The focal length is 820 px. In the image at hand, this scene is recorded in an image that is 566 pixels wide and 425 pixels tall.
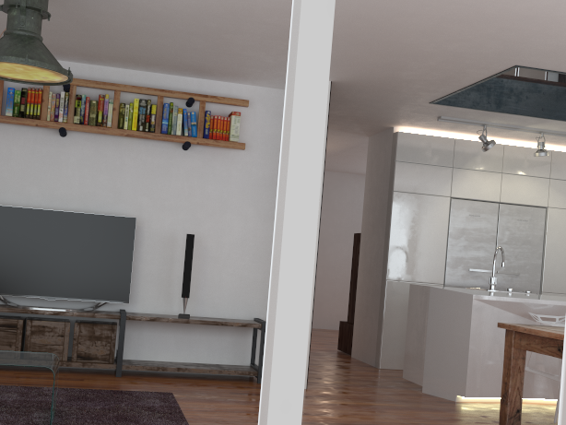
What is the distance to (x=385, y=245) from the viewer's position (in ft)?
27.7

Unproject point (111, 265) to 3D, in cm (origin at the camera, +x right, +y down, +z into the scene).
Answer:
(-139, 43, 660)

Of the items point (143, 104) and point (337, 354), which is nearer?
point (143, 104)

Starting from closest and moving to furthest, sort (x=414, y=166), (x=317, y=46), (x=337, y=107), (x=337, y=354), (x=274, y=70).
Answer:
1. (x=317, y=46)
2. (x=274, y=70)
3. (x=337, y=107)
4. (x=414, y=166)
5. (x=337, y=354)

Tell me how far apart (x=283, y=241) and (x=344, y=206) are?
11.1 meters

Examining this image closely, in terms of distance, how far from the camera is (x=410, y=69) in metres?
6.11

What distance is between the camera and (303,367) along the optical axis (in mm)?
2008

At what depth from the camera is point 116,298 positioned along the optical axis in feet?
21.6

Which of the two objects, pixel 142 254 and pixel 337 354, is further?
pixel 337 354

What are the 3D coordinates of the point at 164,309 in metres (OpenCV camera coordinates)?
(-1.00, 0.82, 6.86)

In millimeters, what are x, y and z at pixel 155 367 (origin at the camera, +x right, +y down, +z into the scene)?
(-1019, 1237, 6489)

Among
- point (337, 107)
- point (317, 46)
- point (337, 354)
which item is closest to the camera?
point (317, 46)

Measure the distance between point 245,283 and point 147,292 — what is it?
0.84 meters

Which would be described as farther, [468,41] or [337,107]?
[337,107]

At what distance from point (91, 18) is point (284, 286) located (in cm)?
396

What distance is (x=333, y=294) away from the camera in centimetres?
1298

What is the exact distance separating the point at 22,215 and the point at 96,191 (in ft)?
2.08

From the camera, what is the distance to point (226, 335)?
22.9 ft

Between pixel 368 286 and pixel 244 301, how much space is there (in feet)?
7.31

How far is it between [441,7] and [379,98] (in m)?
2.55

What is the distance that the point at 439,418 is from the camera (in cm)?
570

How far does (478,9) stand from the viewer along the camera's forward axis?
463 cm

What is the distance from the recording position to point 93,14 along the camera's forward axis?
17.6 feet
